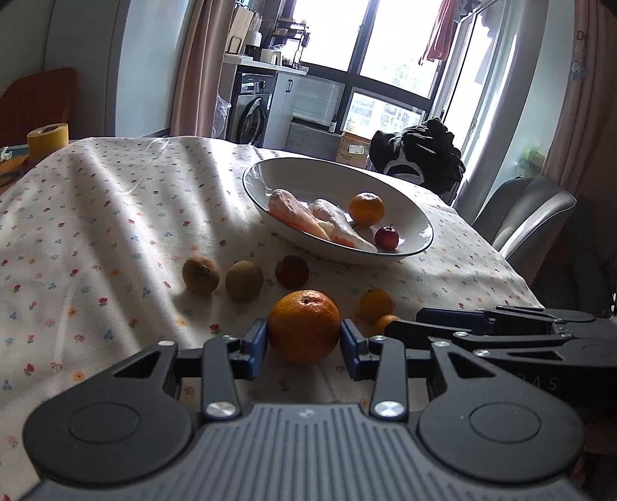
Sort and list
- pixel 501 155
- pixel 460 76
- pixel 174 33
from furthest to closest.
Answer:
pixel 460 76 → pixel 501 155 → pixel 174 33

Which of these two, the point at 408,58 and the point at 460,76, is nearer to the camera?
the point at 460,76

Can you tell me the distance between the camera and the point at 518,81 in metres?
0.818

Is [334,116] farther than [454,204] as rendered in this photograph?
Yes

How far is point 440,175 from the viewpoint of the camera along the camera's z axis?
1103 mm

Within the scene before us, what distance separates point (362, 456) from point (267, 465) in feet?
0.060

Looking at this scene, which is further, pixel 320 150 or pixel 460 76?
pixel 320 150

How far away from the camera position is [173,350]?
8.6cm

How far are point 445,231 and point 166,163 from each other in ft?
1.352

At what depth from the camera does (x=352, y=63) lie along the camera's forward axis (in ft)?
7.401

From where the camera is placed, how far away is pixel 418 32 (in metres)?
1.881

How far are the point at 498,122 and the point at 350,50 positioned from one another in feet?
6.254

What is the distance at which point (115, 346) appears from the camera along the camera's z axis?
137 mm

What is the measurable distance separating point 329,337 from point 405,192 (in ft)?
1.368

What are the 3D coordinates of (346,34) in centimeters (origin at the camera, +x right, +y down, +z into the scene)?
(39.7, -214.1, 212.0)

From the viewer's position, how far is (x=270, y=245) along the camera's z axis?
0.254m

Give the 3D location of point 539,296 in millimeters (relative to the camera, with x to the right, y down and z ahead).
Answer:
(1116, 186, 1016)

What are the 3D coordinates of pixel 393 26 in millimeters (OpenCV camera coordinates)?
(827, -2135, 1921)

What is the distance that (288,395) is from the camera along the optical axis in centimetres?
14.9

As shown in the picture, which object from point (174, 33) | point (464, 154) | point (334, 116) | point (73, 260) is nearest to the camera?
point (73, 260)

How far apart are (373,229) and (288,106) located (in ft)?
8.099

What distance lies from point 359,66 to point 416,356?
2883 millimetres

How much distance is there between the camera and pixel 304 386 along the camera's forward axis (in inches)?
6.16
